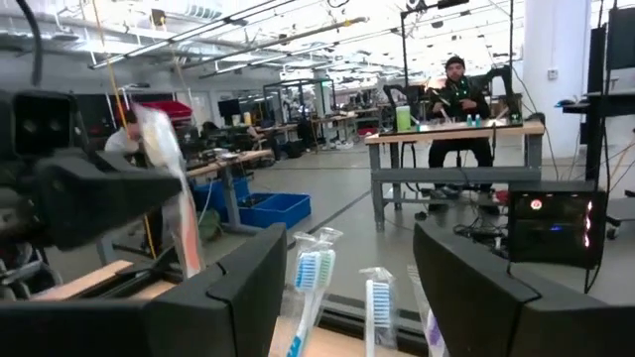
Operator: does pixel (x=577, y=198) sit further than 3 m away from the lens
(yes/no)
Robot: No.
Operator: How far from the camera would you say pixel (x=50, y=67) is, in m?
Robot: Around 4.04 m.
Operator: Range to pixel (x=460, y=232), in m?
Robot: Around 2.56 m.
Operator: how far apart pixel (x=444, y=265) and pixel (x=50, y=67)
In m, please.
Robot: Around 5.45 m.
